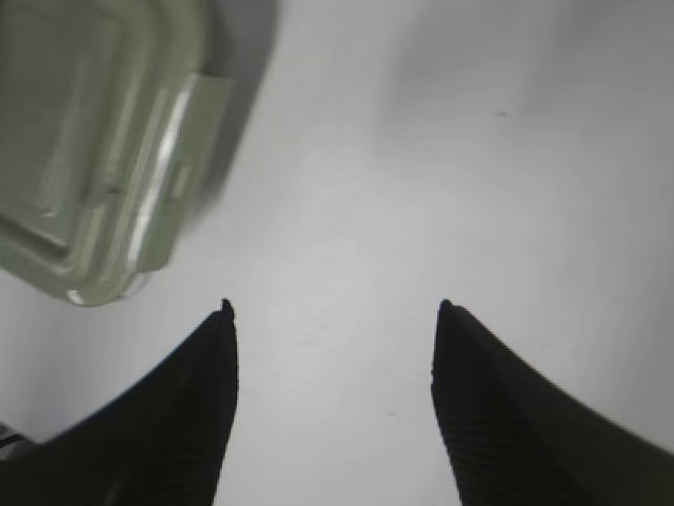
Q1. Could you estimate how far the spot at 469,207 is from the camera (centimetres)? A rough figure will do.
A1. Maybe 22 centimetres.

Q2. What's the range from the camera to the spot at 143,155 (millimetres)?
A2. I'd estimate 185 millimetres.

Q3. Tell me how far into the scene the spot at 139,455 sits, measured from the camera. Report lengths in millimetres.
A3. The depth is 66 millimetres.

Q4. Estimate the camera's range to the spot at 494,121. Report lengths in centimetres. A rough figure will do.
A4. It's roughly 21 centimetres from the lens.

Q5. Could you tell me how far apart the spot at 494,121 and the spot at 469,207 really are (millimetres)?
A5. Straight line: 37 millimetres.

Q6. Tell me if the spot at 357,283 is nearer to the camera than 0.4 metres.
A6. yes

